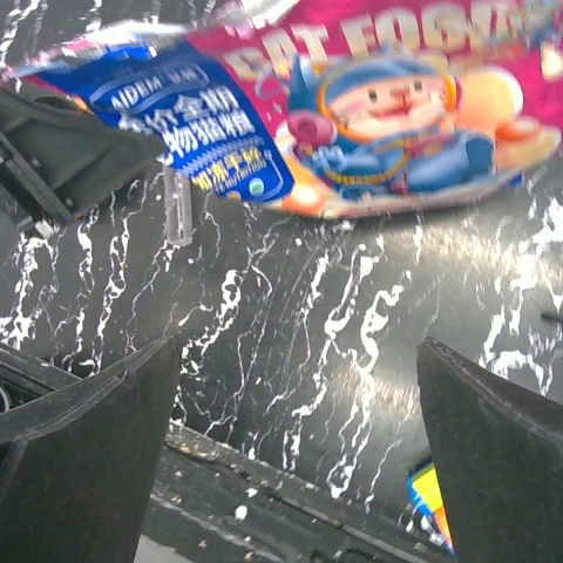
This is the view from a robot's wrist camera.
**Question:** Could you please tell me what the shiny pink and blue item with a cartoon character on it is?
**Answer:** A bag of cat food

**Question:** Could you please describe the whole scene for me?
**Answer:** A pink and blue bag of cat food with a cartoon character lies across the top of a black, white-veined, marble-patterned surface. Dark gripper fingers reach in from the lower left and lower right, and another black object is at the upper left. A small clear piece lies near the bag, and part of a colourful object shows at the lower right.

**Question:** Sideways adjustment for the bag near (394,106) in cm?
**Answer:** Right 5.9 centimetres

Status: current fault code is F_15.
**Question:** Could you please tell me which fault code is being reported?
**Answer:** The reported fault code is F_15.

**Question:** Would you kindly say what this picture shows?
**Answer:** It shows a close view past two dark gripper fingers of a colourful cat food bag on a black marble-patterned surface.

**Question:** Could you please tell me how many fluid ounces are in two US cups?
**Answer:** There are 16 US fluid ounces in two US cups.

